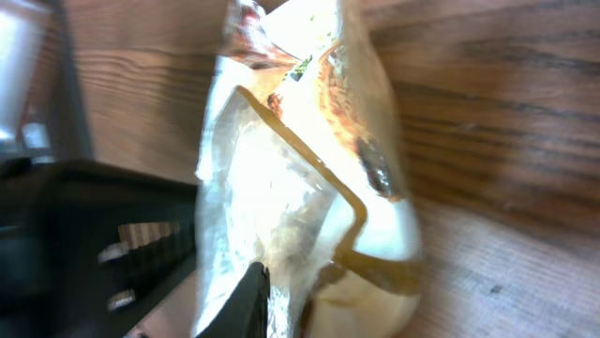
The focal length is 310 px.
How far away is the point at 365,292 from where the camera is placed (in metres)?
0.124

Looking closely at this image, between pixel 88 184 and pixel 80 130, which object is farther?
pixel 80 130

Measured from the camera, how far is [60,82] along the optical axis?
344 mm

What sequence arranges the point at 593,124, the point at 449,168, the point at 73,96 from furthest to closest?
the point at 73,96, the point at 449,168, the point at 593,124

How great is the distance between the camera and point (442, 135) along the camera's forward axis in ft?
0.322

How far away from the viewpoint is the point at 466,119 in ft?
0.304

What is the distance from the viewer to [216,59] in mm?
165

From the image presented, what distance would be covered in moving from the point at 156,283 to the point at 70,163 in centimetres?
6.3

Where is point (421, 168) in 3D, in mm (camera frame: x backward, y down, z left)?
(-105, 0, -43)

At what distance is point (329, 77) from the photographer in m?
0.115

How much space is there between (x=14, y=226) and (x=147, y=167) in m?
0.178

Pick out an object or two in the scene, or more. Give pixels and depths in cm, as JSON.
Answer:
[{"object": "bag", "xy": [300, 161], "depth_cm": 11.9}]

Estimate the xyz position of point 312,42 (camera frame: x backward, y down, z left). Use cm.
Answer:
(-12.0, -4.9, -0.6)

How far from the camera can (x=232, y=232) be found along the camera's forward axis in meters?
0.144

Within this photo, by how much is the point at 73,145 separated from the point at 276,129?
13.95 inches

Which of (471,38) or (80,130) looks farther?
(80,130)

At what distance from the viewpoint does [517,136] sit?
0.085m

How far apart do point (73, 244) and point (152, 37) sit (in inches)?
6.05
